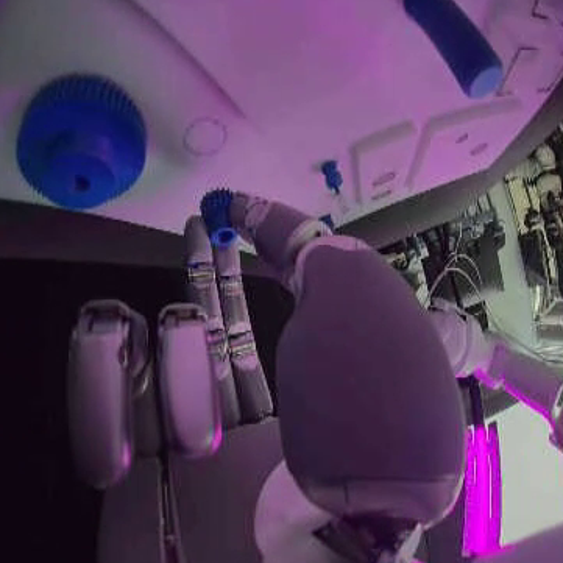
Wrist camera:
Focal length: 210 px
the depth at the spot at pixel [396, 138]?
A. 28.1 centimeters
B. 13.5 centimeters
C. 6.5 centimeters
D. 3.1 centimeters
Answer:
B.
Could you work out the distance between the spot at pixel [225, 77] and the spot at pixel [186, 181]?
A. 3.9 centimeters
B. 7.5 centimeters
Answer:
B.
Checking: how far is the spot at pixel [186, 181] from my camera right now?
A. 12.7 centimeters
B. 23.4 centimeters
Answer:
A.
Give the 3D distance separating the spot at pixel [300, 94] and the spot at pixel [396, 138].
A. 2.8 centimeters
B. 1.6 centimeters
C. 5.1 centimeters
D. 9.3 centimeters
Answer:
D.
I want to know how far the spot at pixel [431, 144] is from the camera.
A. 7.3 centimeters
B. 14.5 centimeters
Answer:
B.
Estimate how far from the lens the spot at pixel [123, 228] is.
A. 15.3 centimeters
B. 1.7 centimeters
C. 3.6 centimeters
D. 7.4 centimeters
Answer:
A.
